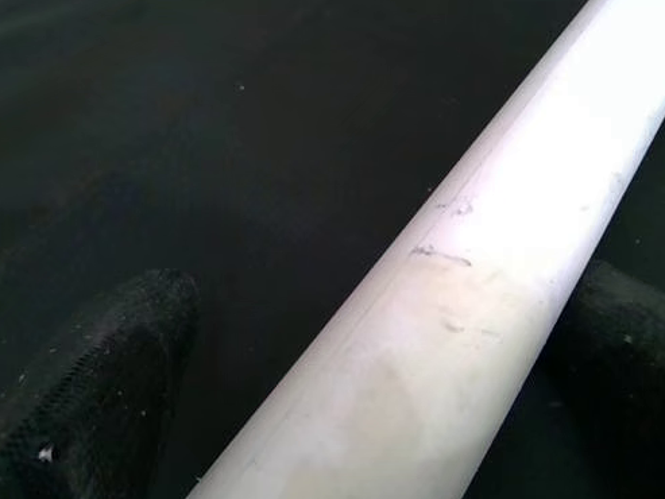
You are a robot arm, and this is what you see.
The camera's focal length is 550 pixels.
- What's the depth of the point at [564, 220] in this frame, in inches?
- 3.4 in
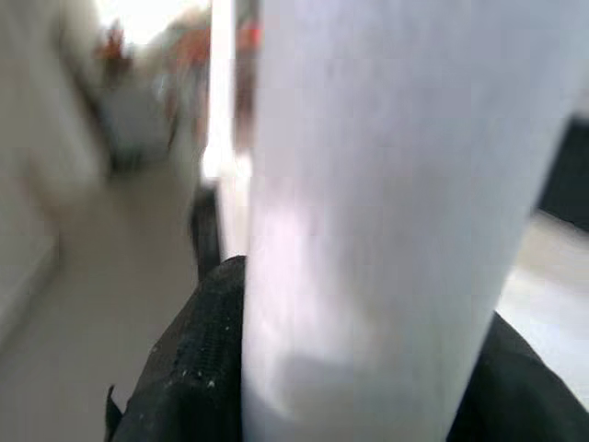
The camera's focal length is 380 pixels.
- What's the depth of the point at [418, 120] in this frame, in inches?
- 2.2 in
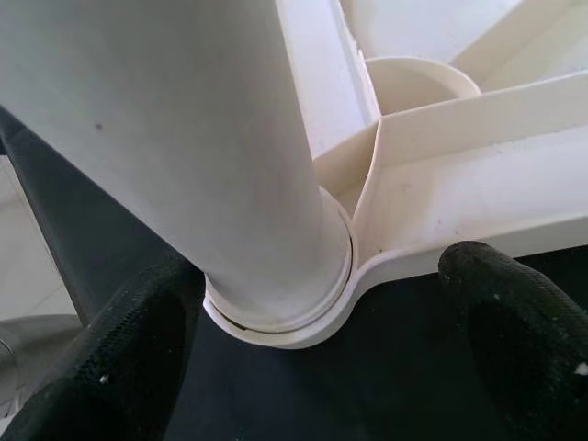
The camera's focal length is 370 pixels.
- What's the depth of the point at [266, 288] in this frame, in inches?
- 3.9 in
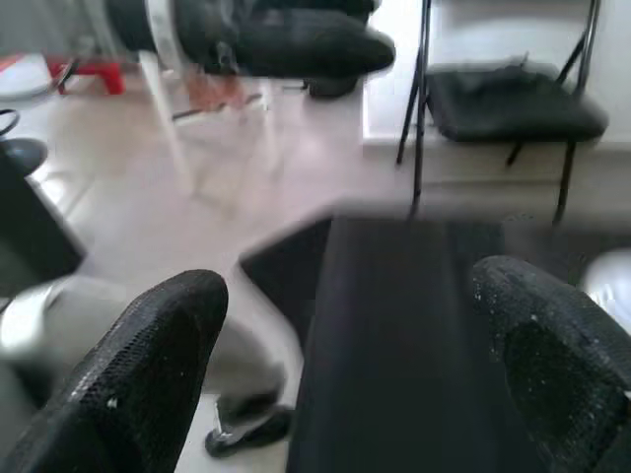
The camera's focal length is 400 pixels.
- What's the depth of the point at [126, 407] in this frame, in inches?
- 2.3 in
